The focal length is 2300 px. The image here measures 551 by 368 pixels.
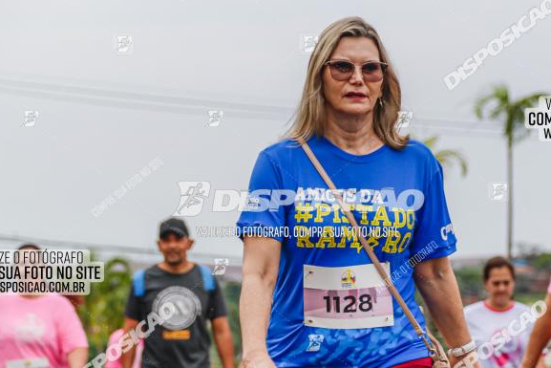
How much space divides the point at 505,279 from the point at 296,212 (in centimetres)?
753

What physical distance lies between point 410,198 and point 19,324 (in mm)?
6530

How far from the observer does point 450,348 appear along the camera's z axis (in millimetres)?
7863

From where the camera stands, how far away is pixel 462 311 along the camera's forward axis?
304 inches

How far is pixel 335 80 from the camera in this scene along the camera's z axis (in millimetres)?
7611

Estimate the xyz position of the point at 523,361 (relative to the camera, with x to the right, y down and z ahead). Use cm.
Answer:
(129, 92, 1188)

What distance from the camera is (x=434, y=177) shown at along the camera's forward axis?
7.75 meters

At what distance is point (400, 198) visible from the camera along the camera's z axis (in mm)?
7533

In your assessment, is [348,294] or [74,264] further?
[74,264]

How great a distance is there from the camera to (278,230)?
7.37 meters

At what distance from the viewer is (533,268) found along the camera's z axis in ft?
87.0

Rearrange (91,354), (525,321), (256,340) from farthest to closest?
(91,354), (525,321), (256,340)

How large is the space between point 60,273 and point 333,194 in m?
7.54

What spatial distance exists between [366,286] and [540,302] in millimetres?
7445

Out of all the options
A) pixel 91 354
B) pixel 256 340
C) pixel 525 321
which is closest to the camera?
pixel 256 340

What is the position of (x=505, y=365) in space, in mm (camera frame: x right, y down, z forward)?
(1463, 1154, 14567)

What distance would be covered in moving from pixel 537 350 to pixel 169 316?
11.9 ft

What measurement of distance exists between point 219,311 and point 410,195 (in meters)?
7.51

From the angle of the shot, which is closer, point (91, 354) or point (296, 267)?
point (296, 267)

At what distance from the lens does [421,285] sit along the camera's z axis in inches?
309

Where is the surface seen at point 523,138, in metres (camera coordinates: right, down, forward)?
(1.87, -0.35, 17.30)

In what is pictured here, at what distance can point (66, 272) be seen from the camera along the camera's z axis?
14882mm

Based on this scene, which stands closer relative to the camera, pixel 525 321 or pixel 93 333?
pixel 525 321
